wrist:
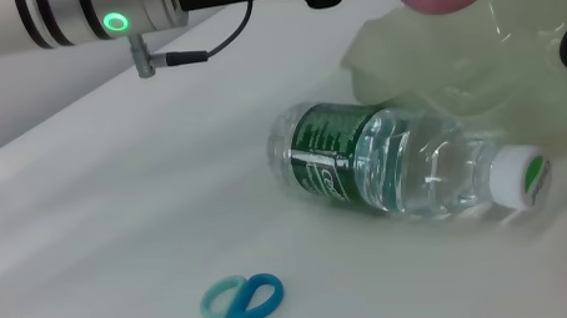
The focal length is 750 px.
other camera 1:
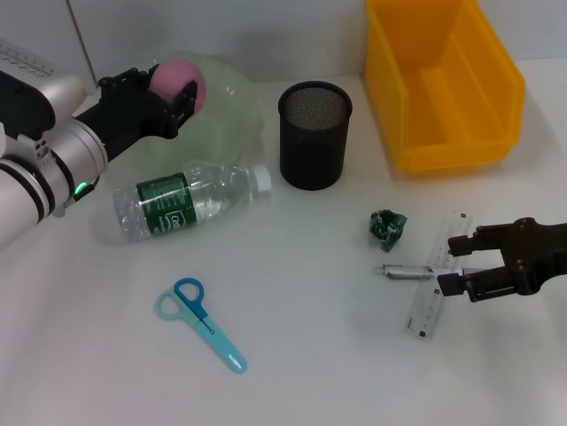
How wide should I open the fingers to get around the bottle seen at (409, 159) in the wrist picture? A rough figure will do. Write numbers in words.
sixty-one millimetres

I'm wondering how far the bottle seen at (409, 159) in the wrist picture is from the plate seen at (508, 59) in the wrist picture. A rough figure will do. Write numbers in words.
one hundred seventy-nine millimetres

